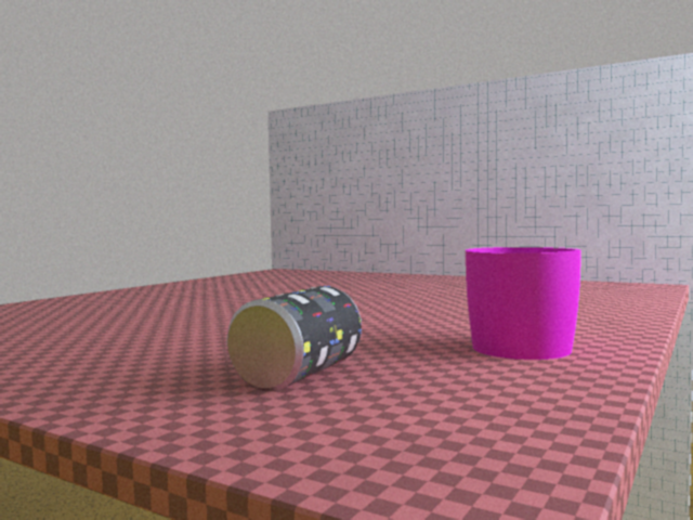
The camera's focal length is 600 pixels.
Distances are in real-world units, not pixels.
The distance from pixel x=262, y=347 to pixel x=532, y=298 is 256 millimetres.
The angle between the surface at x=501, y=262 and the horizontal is 89°.
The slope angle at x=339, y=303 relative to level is 48°.
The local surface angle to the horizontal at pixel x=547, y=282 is 88°.
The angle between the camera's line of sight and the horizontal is 4°.
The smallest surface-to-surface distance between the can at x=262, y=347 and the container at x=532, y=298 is 123 millimetres.
